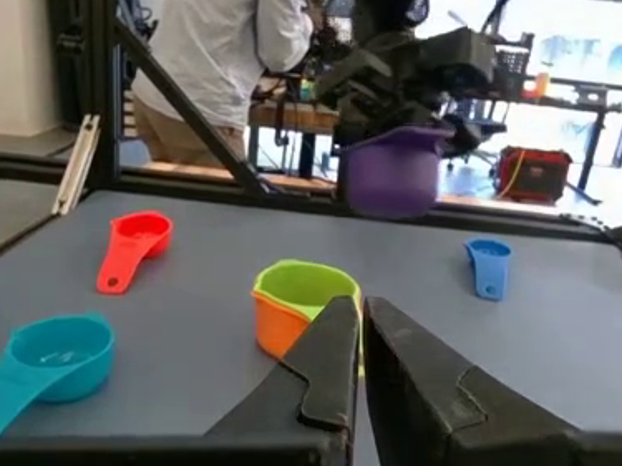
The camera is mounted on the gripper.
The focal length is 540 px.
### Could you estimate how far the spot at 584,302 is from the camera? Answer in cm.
62.7 centimeters

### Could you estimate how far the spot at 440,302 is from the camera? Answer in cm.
57.6 centimeters

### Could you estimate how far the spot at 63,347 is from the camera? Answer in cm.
39.2 centimeters

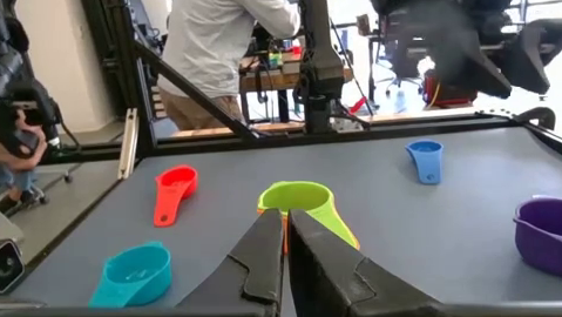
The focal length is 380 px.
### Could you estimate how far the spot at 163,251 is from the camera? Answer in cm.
39.6 centimeters

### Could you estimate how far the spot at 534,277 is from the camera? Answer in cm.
37.1 centimeters

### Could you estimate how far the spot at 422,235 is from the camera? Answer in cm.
45.7 centimeters

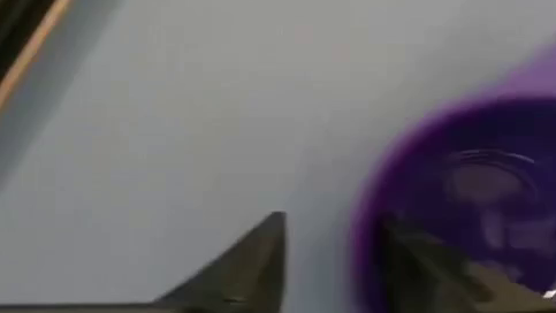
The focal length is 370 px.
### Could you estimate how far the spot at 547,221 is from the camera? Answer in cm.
10.9 centimeters

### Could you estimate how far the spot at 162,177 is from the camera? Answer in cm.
12.0 centimeters

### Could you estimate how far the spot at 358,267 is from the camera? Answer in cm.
11.8 centimeters

